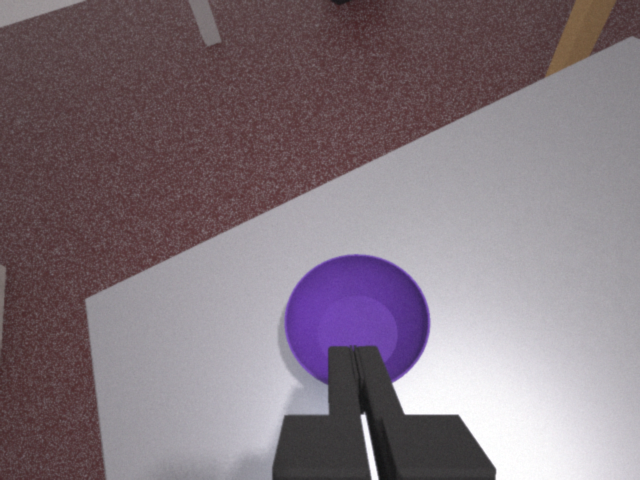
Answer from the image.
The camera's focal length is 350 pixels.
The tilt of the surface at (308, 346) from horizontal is 51 degrees.
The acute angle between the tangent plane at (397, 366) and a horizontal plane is 54 degrees.
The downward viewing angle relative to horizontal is 53 degrees.
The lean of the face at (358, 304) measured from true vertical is 90 degrees.
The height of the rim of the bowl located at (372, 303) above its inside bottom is 3.0 centimeters.
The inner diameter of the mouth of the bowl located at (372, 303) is 9.3 centimeters.
